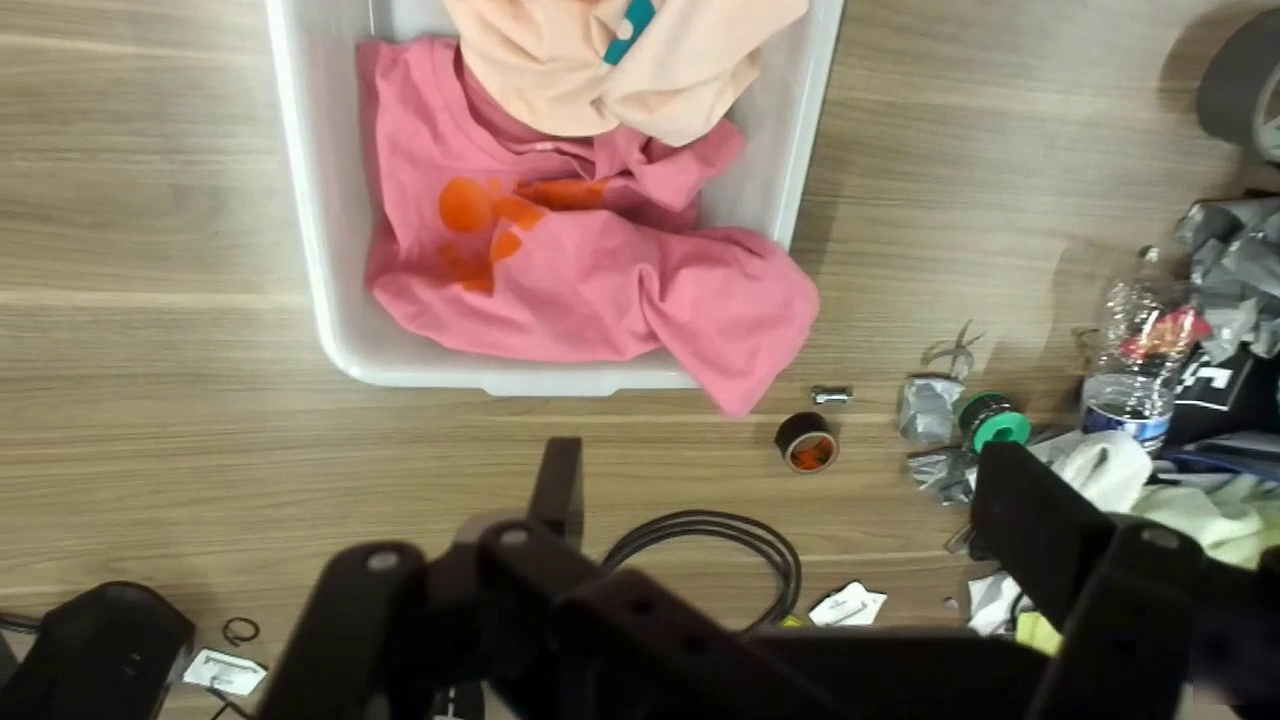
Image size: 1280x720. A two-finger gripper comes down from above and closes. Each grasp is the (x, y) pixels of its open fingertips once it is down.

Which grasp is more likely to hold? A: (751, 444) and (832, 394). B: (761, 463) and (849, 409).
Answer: B

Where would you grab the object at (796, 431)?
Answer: [[769, 454], [840, 423]]

